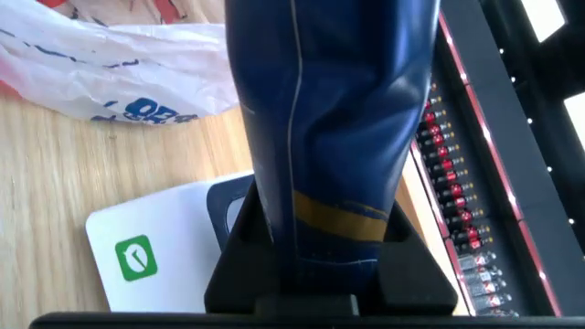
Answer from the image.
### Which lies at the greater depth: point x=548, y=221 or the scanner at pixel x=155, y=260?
Point x=548, y=221 is the farther one.

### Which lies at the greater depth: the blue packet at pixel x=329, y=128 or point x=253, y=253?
Point x=253, y=253 is the farther one.

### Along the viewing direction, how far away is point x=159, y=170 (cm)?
Roughly 20.8 centimeters.

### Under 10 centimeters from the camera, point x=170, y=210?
No.

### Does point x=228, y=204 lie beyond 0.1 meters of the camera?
Yes.

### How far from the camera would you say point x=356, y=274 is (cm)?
Around 6.6 centimeters.

